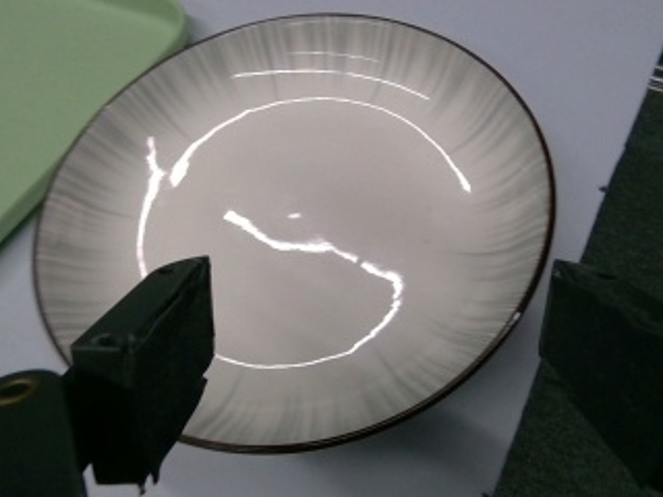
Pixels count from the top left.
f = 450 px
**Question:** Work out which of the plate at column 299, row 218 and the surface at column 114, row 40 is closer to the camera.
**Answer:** The plate at column 299, row 218.

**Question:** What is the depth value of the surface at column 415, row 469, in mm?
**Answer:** Roughly 138 millimeters.

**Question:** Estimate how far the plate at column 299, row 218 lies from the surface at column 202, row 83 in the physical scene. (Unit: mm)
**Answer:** Roughly 82 millimeters.

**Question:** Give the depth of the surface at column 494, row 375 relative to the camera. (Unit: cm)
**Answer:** Roughly 14.9 centimeters.

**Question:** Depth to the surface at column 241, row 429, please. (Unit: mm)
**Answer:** Roughly 127 millimeters.

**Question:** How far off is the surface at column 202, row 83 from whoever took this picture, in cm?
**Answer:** Roughly 20.6 centimeters.

